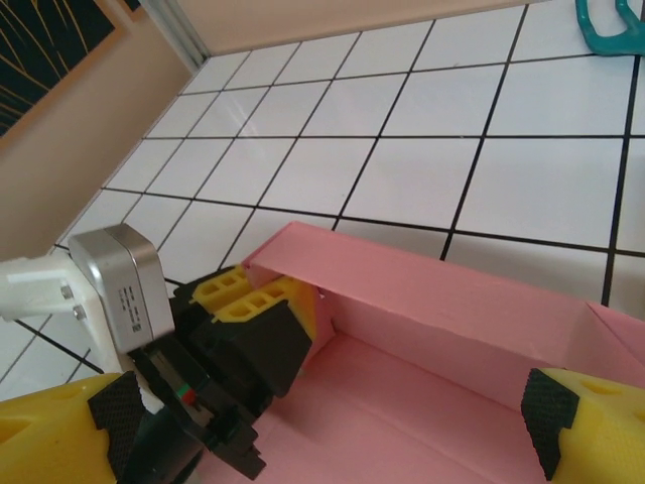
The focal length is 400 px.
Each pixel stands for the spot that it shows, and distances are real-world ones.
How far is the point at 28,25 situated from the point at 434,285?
0.658 m

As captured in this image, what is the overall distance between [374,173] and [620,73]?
0.212 m

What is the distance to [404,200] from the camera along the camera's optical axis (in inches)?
13.17

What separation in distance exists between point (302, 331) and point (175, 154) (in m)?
0.408

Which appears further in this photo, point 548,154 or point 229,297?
point 548,154

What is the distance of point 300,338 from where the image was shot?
21.9 cm

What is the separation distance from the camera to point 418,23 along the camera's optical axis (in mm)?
482

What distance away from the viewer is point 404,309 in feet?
0.545

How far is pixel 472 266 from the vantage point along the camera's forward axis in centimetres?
27.6

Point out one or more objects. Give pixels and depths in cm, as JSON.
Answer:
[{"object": "silver box", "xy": [121, 277], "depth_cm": 14.5}]

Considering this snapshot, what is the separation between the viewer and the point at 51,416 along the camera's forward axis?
0.226 feet

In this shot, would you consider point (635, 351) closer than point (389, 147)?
Yes

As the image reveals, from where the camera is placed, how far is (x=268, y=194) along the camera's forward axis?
410mm

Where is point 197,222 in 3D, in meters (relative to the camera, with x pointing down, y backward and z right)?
(-0.026, -0.432, -0.136)

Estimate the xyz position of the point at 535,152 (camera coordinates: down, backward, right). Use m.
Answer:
(-0.073, -0.309, 0.167)

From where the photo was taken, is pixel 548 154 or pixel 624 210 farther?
pixel 548 154

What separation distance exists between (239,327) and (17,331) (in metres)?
0.408

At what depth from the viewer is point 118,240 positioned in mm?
152
